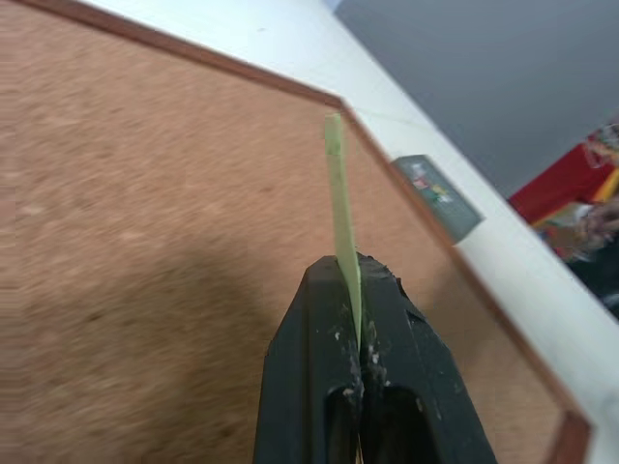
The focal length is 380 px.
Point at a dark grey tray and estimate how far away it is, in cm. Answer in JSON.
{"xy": [441, 186], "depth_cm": 37.7}
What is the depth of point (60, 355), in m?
0.08
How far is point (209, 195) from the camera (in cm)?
14.8
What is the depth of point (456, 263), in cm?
25.7
